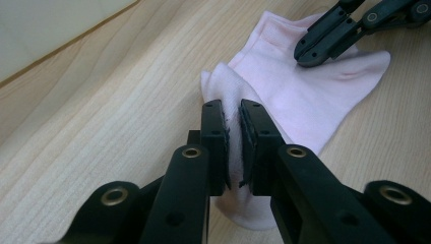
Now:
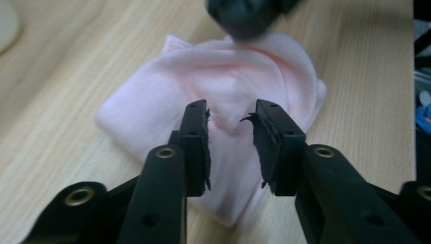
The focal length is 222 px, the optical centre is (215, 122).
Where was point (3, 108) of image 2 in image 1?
[134, 43]
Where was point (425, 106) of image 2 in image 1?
out of view
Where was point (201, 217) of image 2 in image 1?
hidden
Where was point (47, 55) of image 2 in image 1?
[162, 12]
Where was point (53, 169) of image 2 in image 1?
[171, 89]
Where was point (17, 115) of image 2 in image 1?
[144, 49]
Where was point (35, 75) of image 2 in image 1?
[154, 25]
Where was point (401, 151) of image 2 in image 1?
out of view
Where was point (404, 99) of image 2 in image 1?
out of view
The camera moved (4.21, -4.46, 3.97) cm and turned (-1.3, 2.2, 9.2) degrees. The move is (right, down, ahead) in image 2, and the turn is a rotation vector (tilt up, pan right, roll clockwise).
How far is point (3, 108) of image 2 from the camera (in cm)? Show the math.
Match in image 1: (134, 43)
Lens distortion: small
Without the rotation = (134, 43) rotated by (1.3, -2.2, -9.2) degrees = (111, 51)
Disparity in x = 111 - 3 = 108 px
Pixels from centre = 111 - 215 = -104 px
Depth = (focal length * move right - pixels from centre * move ahead) / disparity = (222 * 4.21 - (-104) * 3.97) / 108 = (934.62 - (-412.88)) / 108 = 1347.5 / 108 = 12.5 cm
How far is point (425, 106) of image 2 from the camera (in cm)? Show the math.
Match in image 1: out of view, so can't triangulate
Estimated depth ≈ 94.2 cm
